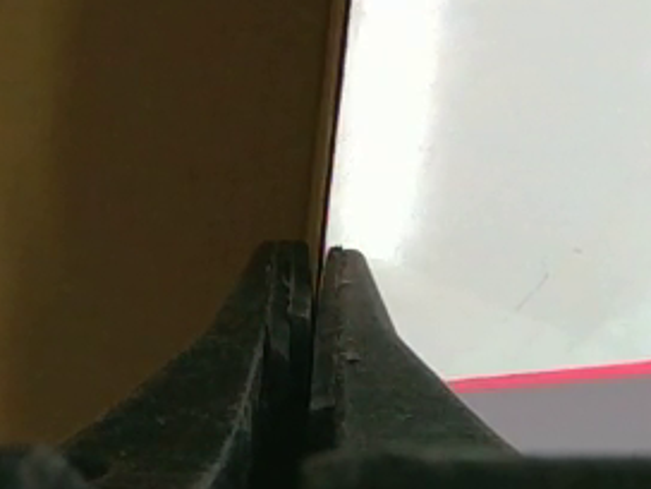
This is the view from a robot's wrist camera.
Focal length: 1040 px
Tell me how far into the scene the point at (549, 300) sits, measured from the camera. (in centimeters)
Estimated at 42.5 cm.
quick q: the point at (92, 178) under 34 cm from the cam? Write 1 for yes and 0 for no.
1
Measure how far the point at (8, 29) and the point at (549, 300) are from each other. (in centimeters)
They're about 29.5 cm apart.
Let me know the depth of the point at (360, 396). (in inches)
That's 3.5 in.
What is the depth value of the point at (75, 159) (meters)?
Approximately 0.182 m.
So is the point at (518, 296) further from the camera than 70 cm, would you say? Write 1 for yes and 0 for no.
0
